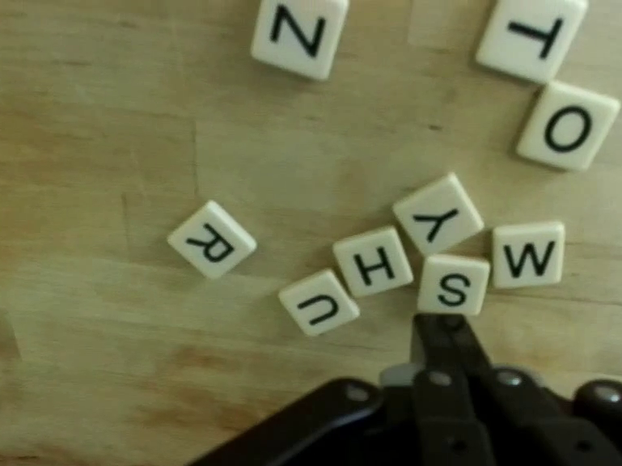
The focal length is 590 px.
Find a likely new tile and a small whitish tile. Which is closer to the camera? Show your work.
Likely new tile: at (574, 112), depth ≈ 14.2 cm
Small whitish tile: at (212, 239), depth ≈ 16.8 cm
Compare the depths: 14.2 < 16.8
Closer to the camera: likely new tile
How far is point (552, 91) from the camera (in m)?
0.141
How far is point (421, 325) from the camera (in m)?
0.158
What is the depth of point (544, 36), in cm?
13.3
